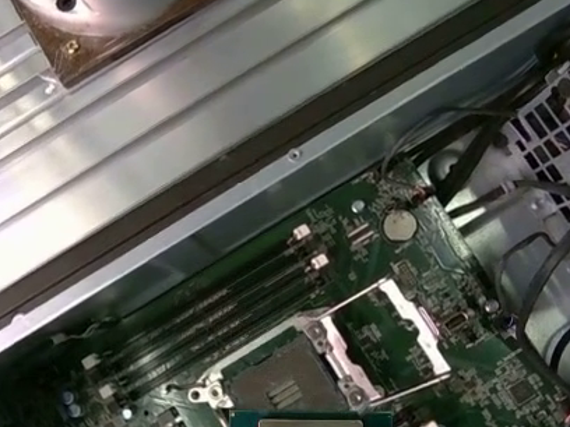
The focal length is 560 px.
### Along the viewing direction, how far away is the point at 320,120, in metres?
Around 0.202 metres.

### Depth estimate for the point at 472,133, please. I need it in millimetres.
Around 372 millimetres.

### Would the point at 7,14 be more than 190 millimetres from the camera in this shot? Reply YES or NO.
YES.

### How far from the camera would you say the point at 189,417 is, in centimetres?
Around 32.5 centimetres.

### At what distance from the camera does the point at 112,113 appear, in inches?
Around 15.1 inches.

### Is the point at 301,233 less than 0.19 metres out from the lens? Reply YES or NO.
NO.

